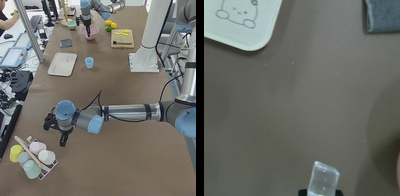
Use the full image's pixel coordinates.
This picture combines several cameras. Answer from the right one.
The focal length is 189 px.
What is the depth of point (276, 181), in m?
0.308
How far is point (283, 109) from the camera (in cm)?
30.2
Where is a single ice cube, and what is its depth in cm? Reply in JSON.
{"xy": [325, 179], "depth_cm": 14.4}
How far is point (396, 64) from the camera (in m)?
0.311
